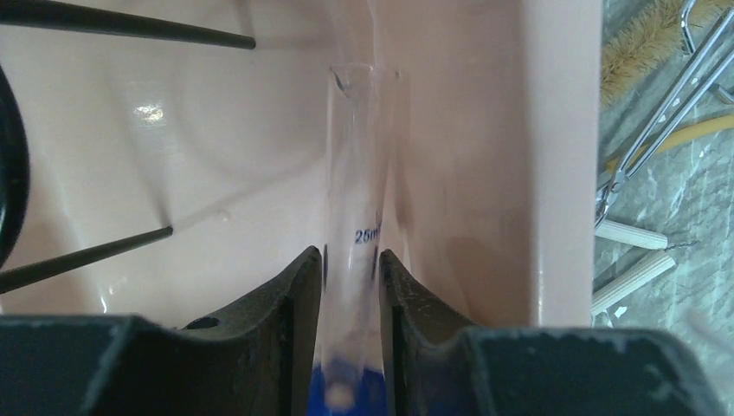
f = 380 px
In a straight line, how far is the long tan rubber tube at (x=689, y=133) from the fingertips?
Around 206 mm.
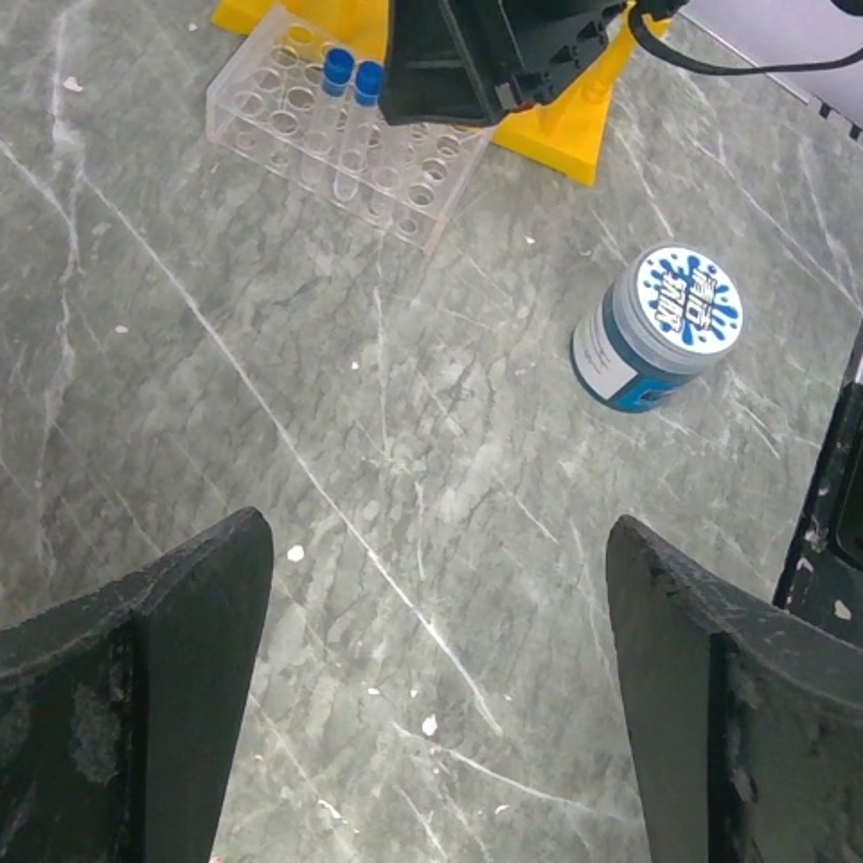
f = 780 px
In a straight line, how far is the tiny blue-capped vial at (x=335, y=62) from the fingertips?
Around 267 mm.
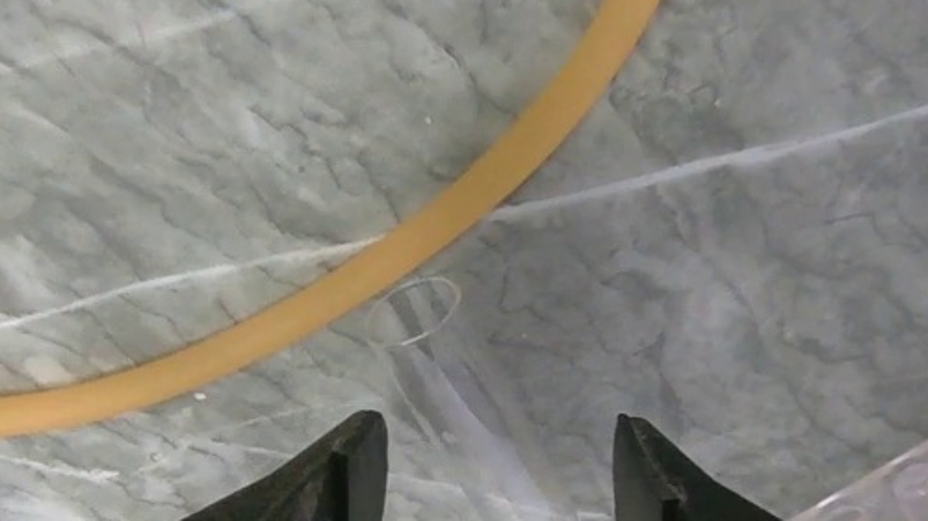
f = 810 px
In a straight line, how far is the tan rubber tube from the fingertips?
Around 84 mm.
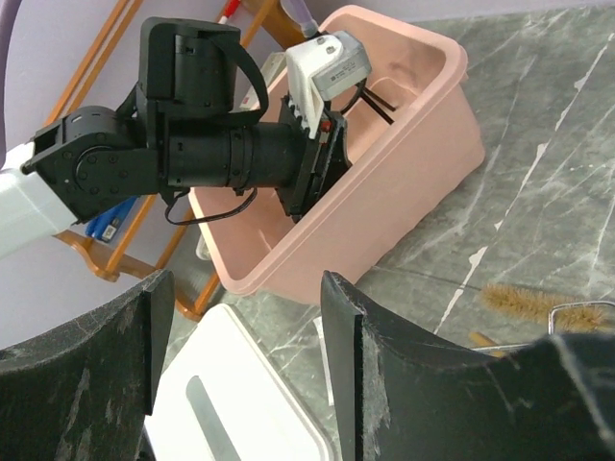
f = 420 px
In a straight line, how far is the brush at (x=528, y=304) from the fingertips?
Around 305 mm.
